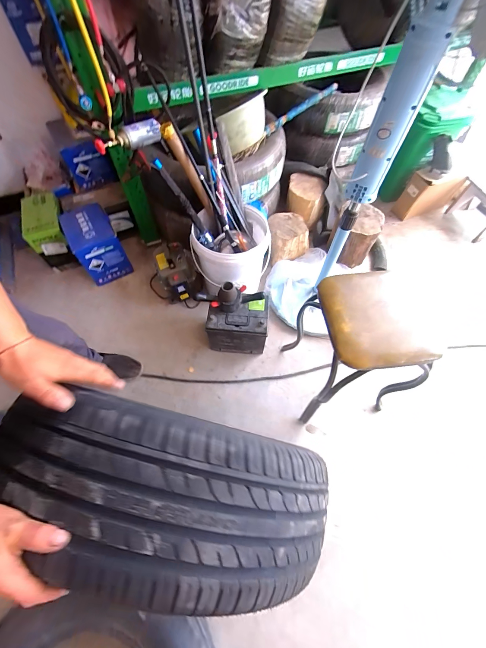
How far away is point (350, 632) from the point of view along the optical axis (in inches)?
29.27

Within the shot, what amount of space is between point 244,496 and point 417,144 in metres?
1.793

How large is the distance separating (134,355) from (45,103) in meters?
1.134

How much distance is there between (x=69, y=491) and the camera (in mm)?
334

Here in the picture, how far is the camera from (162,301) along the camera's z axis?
127.3cm

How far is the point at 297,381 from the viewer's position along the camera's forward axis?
43.52 inches

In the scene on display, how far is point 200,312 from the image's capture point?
125.0cm

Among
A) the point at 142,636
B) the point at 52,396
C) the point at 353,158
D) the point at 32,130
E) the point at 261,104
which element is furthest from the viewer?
the point at 353,158

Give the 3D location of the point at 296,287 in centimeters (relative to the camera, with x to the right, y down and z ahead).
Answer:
(24.4, -16.5, 125.0)

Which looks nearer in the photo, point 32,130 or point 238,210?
point 238,210

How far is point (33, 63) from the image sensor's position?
3.397ft

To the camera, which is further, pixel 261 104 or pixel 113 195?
pixel 113 195

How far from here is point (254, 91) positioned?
106.5cm

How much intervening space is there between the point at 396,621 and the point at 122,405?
98.0cm

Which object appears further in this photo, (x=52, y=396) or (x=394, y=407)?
(x=394, y=407)

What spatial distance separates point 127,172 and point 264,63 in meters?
0.669

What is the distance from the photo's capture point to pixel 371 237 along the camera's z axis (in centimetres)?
121.4

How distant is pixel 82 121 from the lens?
2.881ft

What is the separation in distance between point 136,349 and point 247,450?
0.889m

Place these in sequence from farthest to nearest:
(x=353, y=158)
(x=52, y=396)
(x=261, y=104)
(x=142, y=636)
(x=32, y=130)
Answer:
1. (x=353, y=158)
2. (x=32, y=130)
3. (x=261, y=104)
4. (x=142, y=636)
5. (x=52, y=396)

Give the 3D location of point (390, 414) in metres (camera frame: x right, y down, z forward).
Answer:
(0.559, 0.344, 1.050)

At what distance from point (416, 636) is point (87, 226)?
173.2 cm

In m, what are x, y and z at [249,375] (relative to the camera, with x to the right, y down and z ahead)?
(0.025, 0.205, 1.100)
